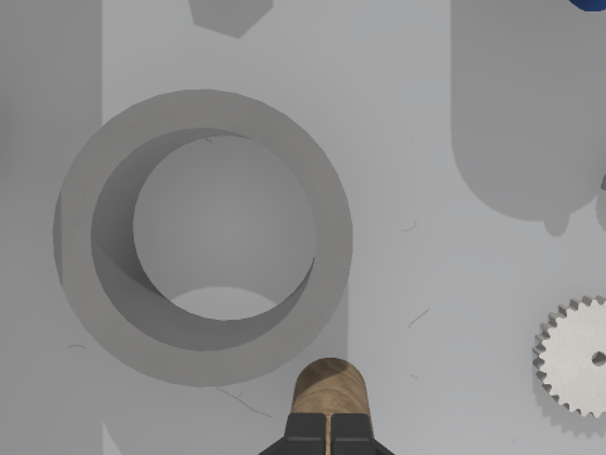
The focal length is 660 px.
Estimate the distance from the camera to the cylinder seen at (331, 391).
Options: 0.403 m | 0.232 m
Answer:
0.232 m
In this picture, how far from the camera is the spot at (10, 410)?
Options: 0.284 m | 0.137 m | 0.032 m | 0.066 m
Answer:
0.284 m
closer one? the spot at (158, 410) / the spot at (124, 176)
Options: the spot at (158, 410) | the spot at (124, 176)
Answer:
the spot at (124, 176)
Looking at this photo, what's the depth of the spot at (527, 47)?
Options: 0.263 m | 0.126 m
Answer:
0.263 m
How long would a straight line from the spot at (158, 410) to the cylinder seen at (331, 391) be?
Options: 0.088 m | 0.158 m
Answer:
0.088 m
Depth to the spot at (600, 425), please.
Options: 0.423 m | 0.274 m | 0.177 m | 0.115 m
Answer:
0.274 m
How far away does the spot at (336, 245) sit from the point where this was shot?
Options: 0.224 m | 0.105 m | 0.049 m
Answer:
0.224 m
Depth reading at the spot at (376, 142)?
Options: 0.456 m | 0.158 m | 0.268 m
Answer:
0.268 m
